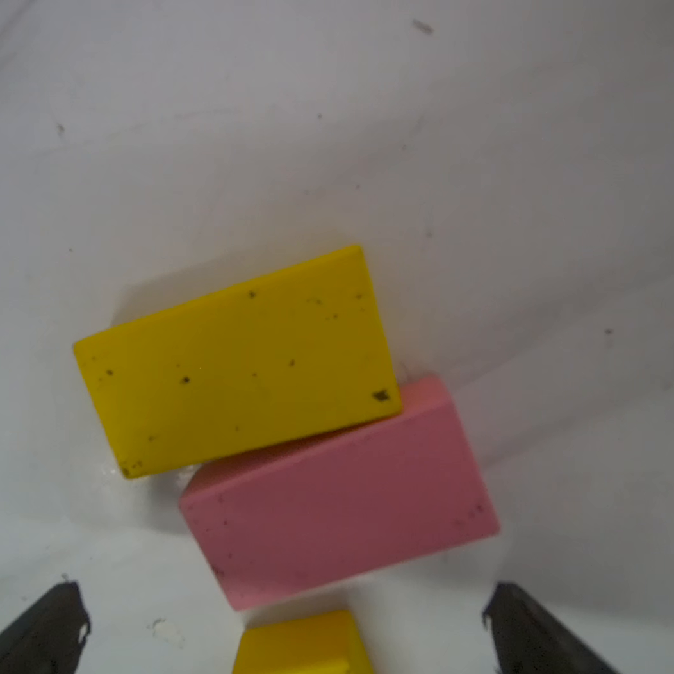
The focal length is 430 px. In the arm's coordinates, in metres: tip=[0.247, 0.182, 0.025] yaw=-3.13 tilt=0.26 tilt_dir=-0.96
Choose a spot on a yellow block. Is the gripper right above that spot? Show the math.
Yellow block: at (255, 366)
Going straight down, the gripper lands at: (285, 607)
Offset right in the image ~ -0.006 m
Offset up in the image ~ 0.053 m
Image right, in the arm's axes = (cos(yaw), sin(yaw)) = (cos(-3.13), sin(-3.13)) = (-1.000, -0.012)
Image up, in the arm's axes = (-sin(yaw), cos(yaw)) = (0.012, -1.000)
Move = offset right * image right + offset up * image up = -0.006 * (-1.000, -0.012) + 0.053 * (0.012, -1.000) = (0.007, -0.053) m
New position = tip + move = (0.247, 0.182) + (0.007, -0.053) = (0.254, 0.129) m
Distance to move = sqrt(0.007**2 + (-0.053)**2) = 0.053 m
Lined up (within 0.02 m)? 0.053 >= 0.02, so no
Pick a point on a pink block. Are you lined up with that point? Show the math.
Pink block: at (302, 514)
Going straight down, the gripper lands at: (285, 607)
Offset right in the image ~ 0.003 m
Offset up in the image ~ 0.023 m
Image right, in the arm's axes = (cos(yaw), sin(yaw)) = (cos(-3.13), sin(-3.13)) = (-1.000, -0.012)
Image up, in the arm's axes = (-sin(yaw), cos(yaw)) = (0.012, -1.000)
Move = offset right * image right + offset up * image up = 0.003 * (-1.000, -0.012) + 0.023 * (0.012, -1.000) = (-0.003, -0.023) m
New position = tip + move = (0.247, 0.182) + (-0.003, -0.023) = (0.244, 0.159) m
Distance to move = sqrt((-0.003)**2 + (-0.023)**2) = 0.023 m
Lined up (within 0.02 m)? 0.023 >= 0.02, so no
